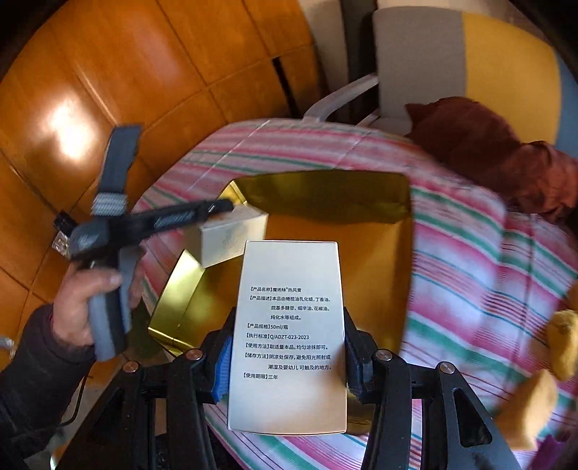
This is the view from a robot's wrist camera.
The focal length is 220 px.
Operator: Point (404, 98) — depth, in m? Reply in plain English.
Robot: Point (404, 98) has a depth from the camera of 0.623 m.
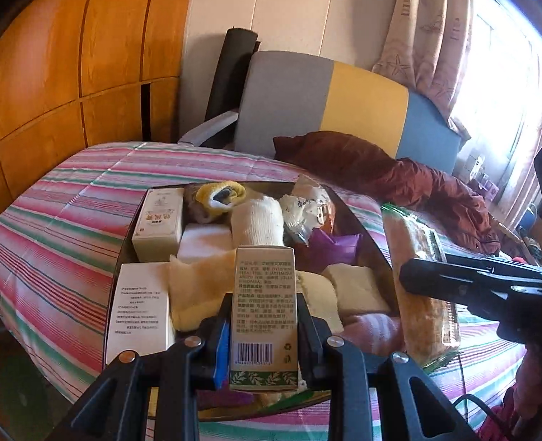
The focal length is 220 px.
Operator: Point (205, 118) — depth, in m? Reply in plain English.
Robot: Point (205, 118) has a depth from the camera of 1.041 m.
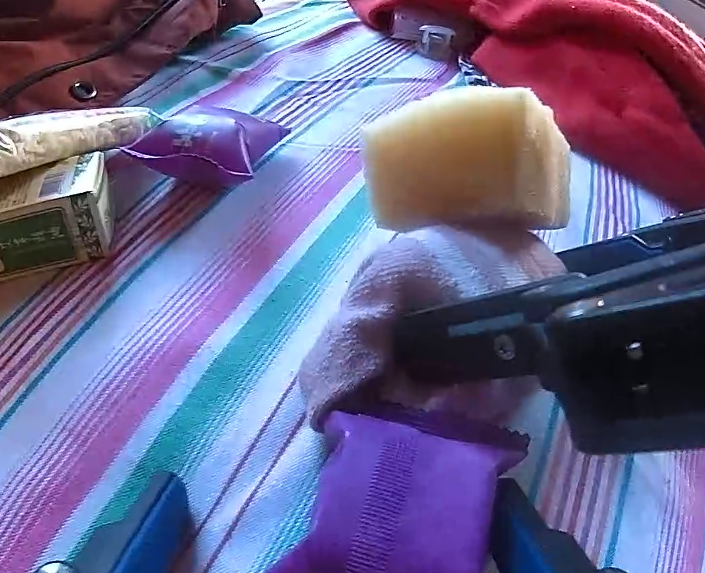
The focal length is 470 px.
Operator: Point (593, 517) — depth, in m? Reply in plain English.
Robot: Point (593, 517) has a depth from the camera of 0.112 m.
